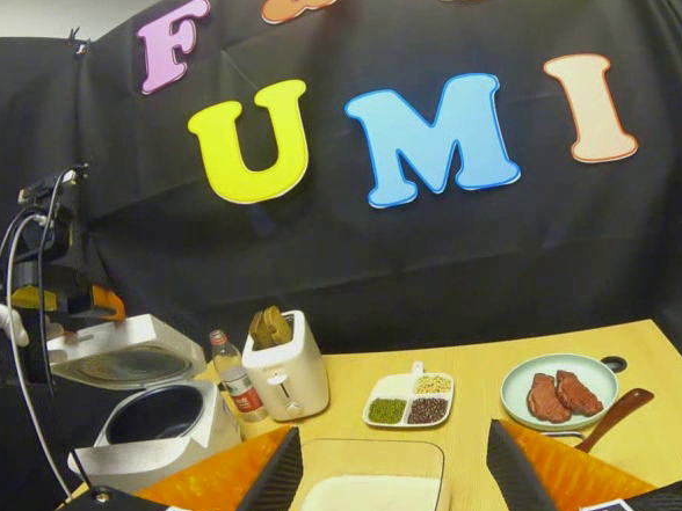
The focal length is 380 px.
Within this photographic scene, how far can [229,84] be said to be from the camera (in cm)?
82.5

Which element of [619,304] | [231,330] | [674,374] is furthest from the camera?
[231,330]

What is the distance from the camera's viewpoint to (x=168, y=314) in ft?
3.418

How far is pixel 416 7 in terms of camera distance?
0.689 meters

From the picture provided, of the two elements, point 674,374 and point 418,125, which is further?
point 418,125

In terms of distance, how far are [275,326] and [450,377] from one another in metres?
0.345

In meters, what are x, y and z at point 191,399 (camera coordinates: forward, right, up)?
(0.570, -0.264, -0.272)

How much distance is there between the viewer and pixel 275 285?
94.2cm

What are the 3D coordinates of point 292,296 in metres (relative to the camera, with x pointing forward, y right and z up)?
(0.939, -0.122, -0.114)

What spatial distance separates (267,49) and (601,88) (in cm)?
78.8

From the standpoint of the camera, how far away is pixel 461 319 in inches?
33.46

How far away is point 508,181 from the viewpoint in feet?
2.437

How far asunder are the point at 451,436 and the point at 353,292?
1.550 feet

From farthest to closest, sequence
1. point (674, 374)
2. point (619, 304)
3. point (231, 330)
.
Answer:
point (231, 330) > point (619, 304) > point (674, 374)

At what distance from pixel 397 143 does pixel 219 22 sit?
0.636 meters

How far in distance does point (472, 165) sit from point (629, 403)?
0.630m

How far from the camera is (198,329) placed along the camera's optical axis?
40.69 inches

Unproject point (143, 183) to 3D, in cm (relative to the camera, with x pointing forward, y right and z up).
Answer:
(94.6, -56.4, 23.4)

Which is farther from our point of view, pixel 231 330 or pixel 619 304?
pixel 231 330

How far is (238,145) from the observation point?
85.4cm

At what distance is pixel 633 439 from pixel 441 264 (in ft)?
1.909

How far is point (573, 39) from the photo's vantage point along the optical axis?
1.994 ft
